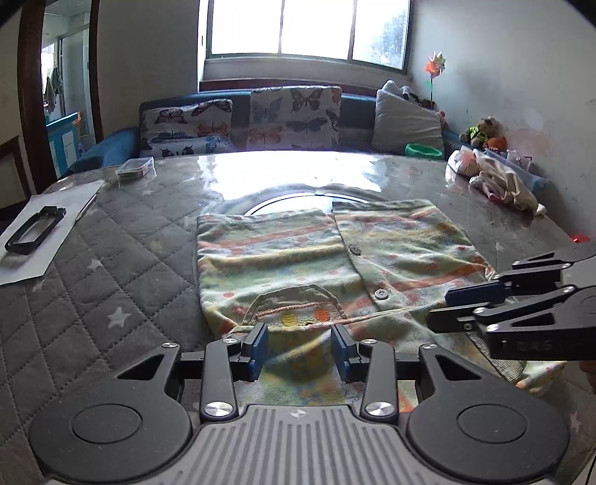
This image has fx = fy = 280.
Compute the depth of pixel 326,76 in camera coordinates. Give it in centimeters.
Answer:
214.2 centimeters
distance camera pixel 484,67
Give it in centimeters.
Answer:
138.9 centimeters
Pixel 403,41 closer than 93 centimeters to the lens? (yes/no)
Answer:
no
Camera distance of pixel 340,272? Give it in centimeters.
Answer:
27.3 centimeters
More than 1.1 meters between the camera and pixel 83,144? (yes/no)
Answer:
yes
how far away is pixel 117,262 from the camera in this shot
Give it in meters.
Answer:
0.258 meters
